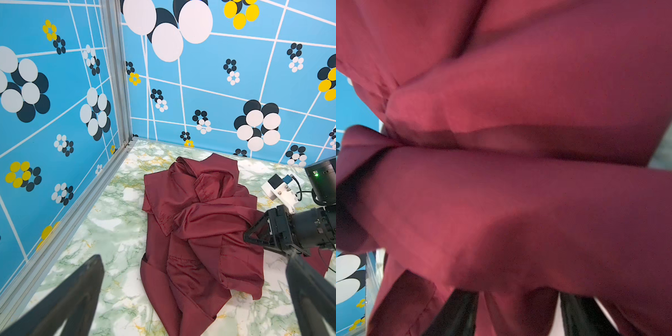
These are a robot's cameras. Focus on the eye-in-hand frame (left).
Left or right of the claw is the cloth seen at <203, 209>?
Right, that's it.
57 cm forward along the gripper axis — would that still leave it short of the cloth seen at <203, 209>?
no
